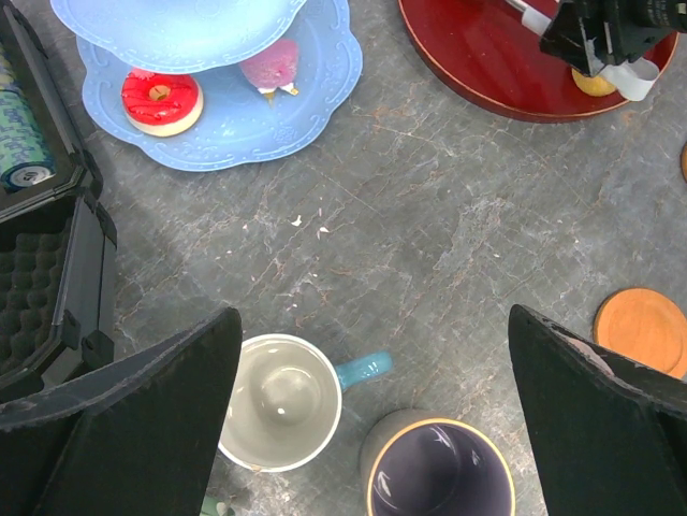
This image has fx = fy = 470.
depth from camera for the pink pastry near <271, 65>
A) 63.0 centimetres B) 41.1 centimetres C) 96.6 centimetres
B
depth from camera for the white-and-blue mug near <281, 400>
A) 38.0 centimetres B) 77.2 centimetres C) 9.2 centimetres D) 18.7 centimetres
A
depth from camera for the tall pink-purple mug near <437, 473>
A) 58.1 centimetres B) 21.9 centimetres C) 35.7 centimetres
C
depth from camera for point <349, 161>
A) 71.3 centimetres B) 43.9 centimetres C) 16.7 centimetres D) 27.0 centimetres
B
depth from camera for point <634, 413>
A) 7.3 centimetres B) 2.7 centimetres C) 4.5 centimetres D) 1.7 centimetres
A
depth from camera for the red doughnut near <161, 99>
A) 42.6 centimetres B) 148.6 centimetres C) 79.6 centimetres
A
